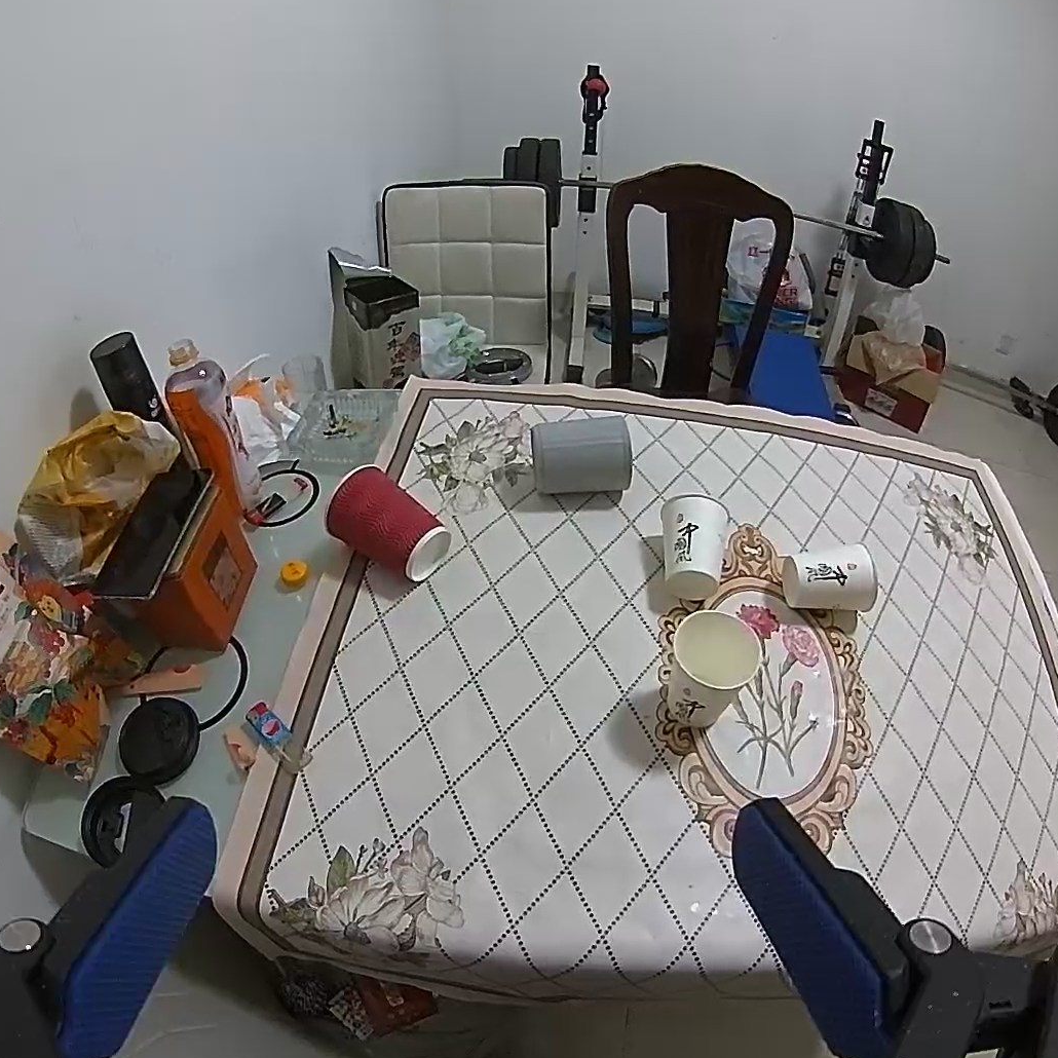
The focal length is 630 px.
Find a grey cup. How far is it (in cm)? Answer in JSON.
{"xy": [588, 451], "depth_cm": 64.8}
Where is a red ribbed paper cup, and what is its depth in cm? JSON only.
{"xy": [371, 517], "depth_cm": 60.7}
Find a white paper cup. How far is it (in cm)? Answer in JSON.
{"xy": [713, 646], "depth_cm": 48.5}
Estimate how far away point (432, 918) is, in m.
0.45
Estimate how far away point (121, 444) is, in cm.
54.9
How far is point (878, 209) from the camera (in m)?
1.49
